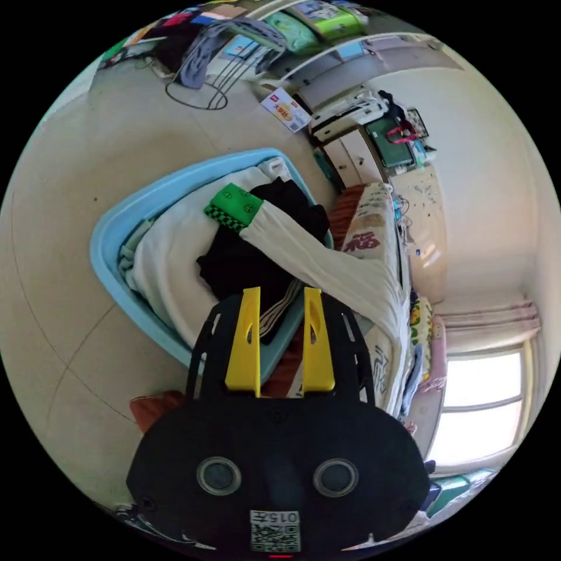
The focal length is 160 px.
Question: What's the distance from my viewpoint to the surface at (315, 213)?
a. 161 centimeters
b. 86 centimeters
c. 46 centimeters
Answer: c

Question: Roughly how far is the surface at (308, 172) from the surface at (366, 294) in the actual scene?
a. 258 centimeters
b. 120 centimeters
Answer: b

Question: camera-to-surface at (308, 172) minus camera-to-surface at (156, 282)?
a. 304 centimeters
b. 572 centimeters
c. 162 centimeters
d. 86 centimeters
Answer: d

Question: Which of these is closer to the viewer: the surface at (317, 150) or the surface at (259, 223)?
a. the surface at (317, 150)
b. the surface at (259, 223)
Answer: b

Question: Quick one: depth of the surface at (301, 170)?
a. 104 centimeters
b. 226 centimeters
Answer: a

